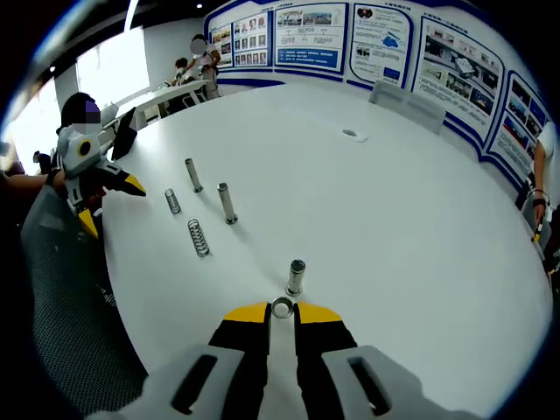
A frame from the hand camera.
the depth at the pin at pixel (297, 276)?
5.5 inches

Looking at this photo, is the spot at (401, 269) or the spot at (290, 99) farther from where the picture was taken?
The spot at (290, 99)

distance camera the spot at (405, 108)
26.2 inches

